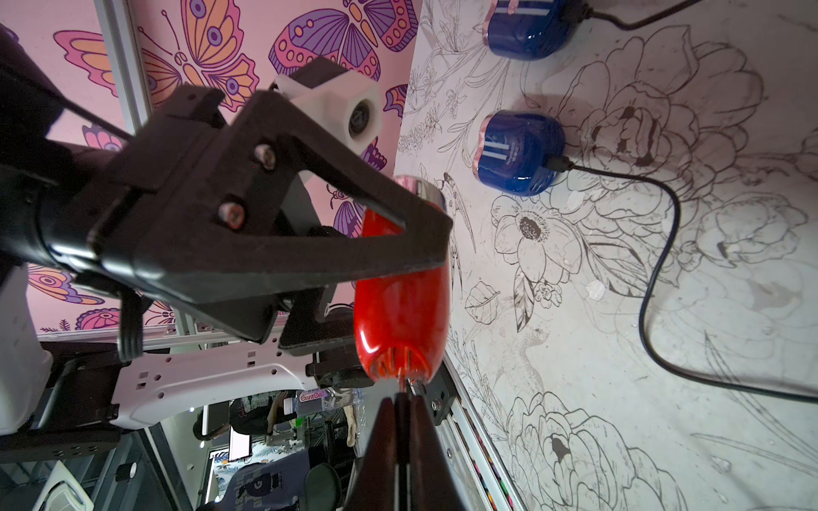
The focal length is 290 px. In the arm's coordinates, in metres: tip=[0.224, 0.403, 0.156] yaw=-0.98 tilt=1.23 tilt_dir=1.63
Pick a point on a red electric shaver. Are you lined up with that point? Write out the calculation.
Red electric shaver: at (401, 318)
Where the gripper would land, going straight down: (662, 359)
Gap right in the picture ≈ 0.007 m, after correcting for the viewing angle (in raw pixels, the point is left of the landing spot)
Gap up in the picture ≈ 0.032 m
Picture right, in the arm's axes = (cos(yaw), sin(yaw)) = (cos(-0.98), sin(-0.98)) = (0.557, -0.830)
Picture up, in the arm's axes = (-sin(yaw), cos(yaw)) = (0.830, 0.557)
Move = gap right · picture right + gap up · picture up = 0.007 · (0.557, -0.830) + 0.032 · (0.830, 0.557) = (0.030, 0.012) m
Target = tip + move = (0.224, 0.403) + (0.030, 0.012) = (0.254, 0.415) m
Length of the move = √(0.030² + 0.012²) = 0.032 m
Lined up (within 0.02 m)? 0.032 ≥ 0.02, so no
